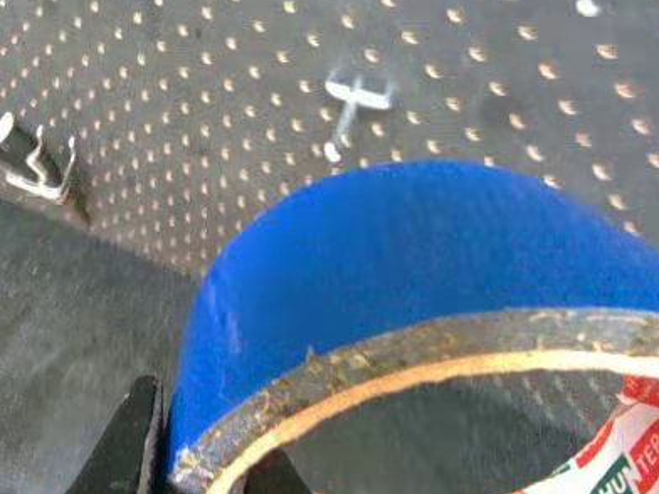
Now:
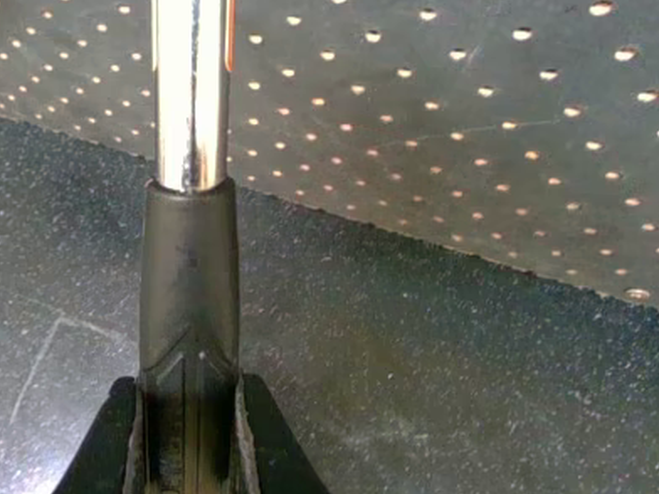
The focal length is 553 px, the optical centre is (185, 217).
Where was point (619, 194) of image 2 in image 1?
out of view
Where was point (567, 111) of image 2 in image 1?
out of view
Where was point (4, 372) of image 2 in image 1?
out of view
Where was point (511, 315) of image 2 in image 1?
out of view
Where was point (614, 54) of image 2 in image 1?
out of view
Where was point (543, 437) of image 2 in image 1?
out of view
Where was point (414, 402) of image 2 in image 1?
out of view
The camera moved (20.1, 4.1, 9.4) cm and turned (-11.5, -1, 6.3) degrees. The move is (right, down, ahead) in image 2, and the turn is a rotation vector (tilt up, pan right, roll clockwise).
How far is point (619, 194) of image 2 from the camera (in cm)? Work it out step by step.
Match in image 1: out of view, so can't triangulate
Depth by eye ≈ 19.1 cm
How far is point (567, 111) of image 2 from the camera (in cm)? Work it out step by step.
Match in image 1: out of view, so can't triangulate
Depth by eye ≈ 16.8 cm
